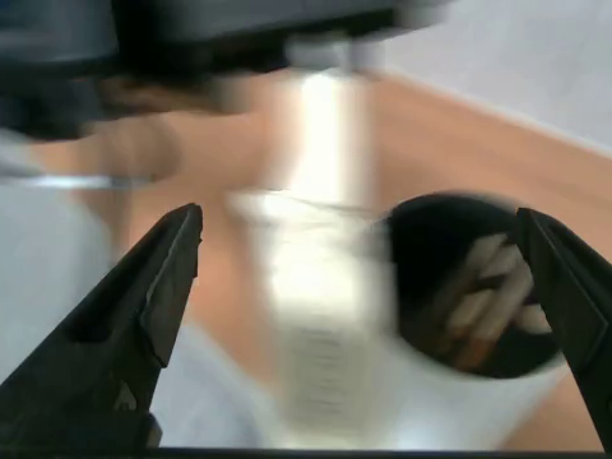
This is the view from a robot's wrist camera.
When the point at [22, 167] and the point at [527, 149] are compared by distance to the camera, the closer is the point at [527, 149].
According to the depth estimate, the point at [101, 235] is 24.3in from the camera.
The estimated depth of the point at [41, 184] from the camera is 28.8in.
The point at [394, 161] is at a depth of 26.6in.
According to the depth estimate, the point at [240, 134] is 30.3in from the camera.
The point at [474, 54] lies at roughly 26.8in from the camera.
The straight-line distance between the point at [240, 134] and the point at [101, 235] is 11.6in.
